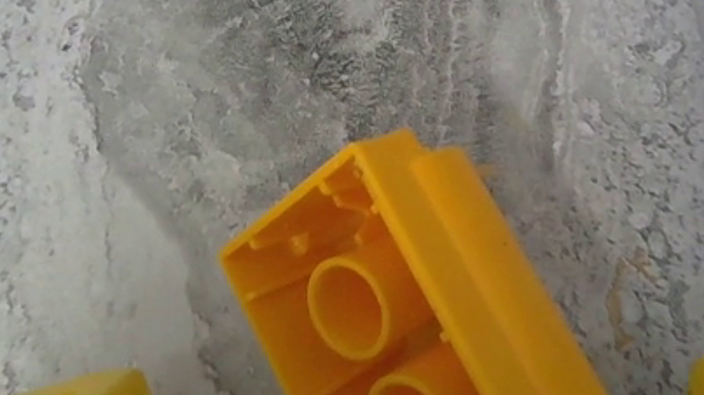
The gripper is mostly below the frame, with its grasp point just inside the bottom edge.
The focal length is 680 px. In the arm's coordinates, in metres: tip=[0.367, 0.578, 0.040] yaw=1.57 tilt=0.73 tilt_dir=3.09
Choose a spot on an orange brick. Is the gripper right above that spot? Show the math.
Orange brick: pixel (418, 371)
Spot straight below the gripper: (418, 393)
Error right in the picture ≈ -0.001 m
Error up in the picture ≈ 0.004 m
Picture right, in the arm's axes = (cos(yaw), sin(yaw)) = (cos(1.57), sin(1.57)) = (0.001, 1.000)
Picture up, in the arm's axes = (-sin(yaw), cos(yaw)) = (-1.000, 0.001)
Move = error right × picture right + error up × picture up = -0.001 × (0.001, 1.000) + 0.004 × (-1.000, 0.001) = (-0.004, -0.001) m
New position = tip + move = (0.367, 0.578) + (-0.004, -0.001) = (0.363, 0.577) m
Length of the move = √((-0.004)² + (-0.001)²) = 0.004 m
Lined up (within 0.02 m)? 0.004 < 0.02, so yes
